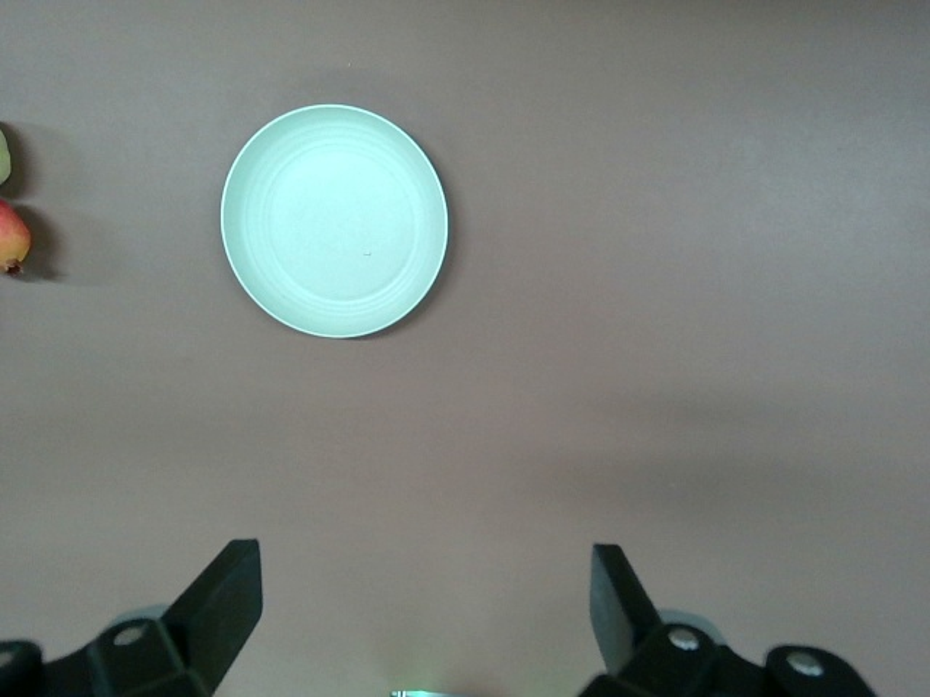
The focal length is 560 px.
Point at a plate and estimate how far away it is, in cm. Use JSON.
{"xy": [334, 217], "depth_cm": 57.4}
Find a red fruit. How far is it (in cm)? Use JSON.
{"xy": [15, 233], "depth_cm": 55.1}
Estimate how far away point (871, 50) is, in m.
0.536
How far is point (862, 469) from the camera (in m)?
0.609
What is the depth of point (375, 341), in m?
0.601
